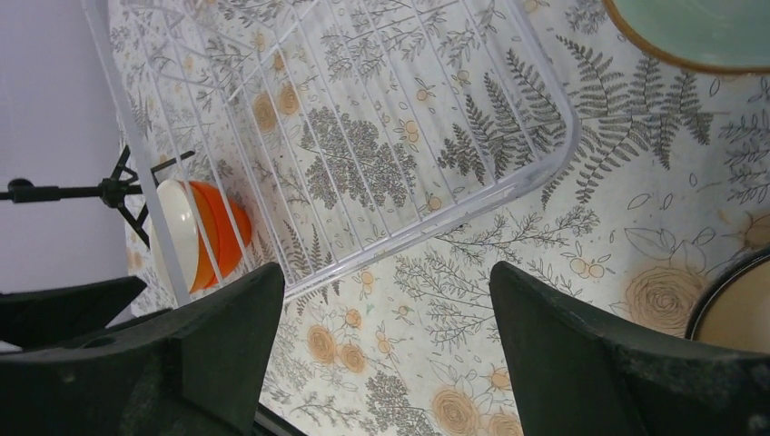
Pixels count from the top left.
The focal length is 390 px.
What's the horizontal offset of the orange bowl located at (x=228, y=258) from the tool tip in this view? Left by 0.157 m.
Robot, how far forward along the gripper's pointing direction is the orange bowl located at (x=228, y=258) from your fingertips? About 0.137 m.
